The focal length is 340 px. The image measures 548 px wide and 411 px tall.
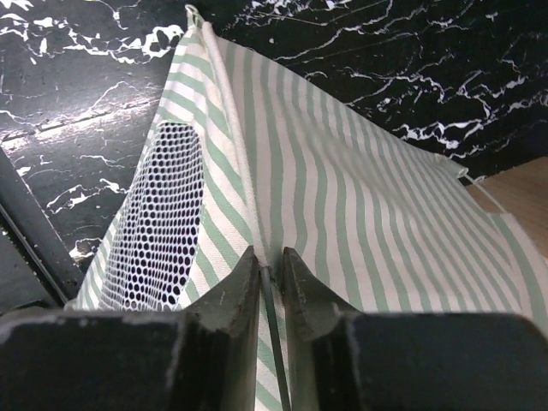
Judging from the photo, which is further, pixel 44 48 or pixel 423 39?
pixel 423 39

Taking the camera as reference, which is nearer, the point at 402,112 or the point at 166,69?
the point at 166,69

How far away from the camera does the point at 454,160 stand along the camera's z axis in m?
0.48

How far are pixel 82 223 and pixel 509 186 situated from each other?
22.58 inches

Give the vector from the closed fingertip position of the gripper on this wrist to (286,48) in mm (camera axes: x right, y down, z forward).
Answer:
(11, -193, 211)

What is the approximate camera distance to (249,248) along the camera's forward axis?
135 mm

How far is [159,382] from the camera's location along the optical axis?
0.03 meters

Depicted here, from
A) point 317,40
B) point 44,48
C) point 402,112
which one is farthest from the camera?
point 402,112

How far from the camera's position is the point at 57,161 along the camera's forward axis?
344 millimetres

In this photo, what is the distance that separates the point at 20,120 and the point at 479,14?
1.722 ft

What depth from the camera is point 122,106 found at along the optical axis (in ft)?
1.11

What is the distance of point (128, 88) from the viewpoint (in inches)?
13.18

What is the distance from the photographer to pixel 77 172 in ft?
1.16

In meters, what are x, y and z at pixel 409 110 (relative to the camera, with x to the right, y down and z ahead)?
(0.171, -0.128, 0.431)

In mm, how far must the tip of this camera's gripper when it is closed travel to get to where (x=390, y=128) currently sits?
345

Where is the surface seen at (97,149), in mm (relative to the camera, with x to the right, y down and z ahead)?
(-189, -63, 350)

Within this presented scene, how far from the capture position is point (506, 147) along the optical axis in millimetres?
503

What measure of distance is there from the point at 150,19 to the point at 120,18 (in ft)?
0.09

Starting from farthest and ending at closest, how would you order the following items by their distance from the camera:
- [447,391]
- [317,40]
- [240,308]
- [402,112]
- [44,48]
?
[402,112] → [317,40] → [44,48] → [240,308] → [447,391]

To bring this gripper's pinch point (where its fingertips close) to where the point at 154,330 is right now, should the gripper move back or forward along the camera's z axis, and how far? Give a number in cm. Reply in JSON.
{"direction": "back", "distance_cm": 11.6}

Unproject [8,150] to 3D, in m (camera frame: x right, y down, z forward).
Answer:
(-0.267, -0.058, 0.328)

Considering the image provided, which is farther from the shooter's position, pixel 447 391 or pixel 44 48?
pixel 44 48

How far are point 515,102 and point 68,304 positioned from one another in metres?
0.66

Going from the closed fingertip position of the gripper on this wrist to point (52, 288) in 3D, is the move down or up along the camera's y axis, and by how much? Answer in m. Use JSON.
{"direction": "down", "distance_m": 0.077}

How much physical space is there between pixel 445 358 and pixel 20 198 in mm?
434

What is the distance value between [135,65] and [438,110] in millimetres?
374

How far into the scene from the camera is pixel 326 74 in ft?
1.26
